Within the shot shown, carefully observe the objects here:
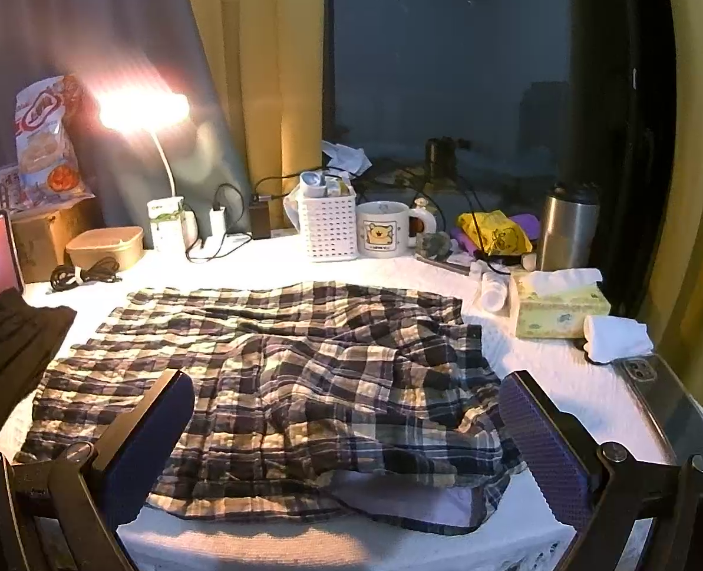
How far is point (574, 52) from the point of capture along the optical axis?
801mm

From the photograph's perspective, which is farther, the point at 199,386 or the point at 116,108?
the point at 116,108

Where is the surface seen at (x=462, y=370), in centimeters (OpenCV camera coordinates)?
(9.4, 7.2, 29.0)

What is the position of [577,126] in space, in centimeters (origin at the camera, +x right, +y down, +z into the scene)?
(69.2, -47.5, 86.8)

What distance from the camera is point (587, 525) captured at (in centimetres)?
4.7

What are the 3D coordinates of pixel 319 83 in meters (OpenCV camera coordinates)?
(-0.055, -0.346, 0.552)

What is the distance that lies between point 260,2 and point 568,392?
2.396 ft

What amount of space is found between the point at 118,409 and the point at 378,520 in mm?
248

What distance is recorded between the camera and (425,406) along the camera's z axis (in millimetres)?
272

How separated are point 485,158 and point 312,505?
0.90 meters

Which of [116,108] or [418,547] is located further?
[116,108]

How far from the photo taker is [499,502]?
221 millimetres

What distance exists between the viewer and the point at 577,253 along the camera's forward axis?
0.43 metres

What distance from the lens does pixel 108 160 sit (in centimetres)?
59.4

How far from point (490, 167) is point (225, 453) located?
2.992 feet

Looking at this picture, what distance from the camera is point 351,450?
21.7cm

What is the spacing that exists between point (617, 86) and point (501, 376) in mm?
905

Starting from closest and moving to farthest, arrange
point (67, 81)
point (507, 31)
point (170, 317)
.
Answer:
1. point (170, 317)
2. point (67, 81)
3. point (507, 31)

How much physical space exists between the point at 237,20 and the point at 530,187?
856 millimetres

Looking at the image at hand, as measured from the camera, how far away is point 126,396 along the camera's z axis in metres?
0.30

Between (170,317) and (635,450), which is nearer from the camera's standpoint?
(635,450)

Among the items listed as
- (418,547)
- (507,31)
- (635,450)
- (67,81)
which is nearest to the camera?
(418,547)

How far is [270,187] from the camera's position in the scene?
666mm
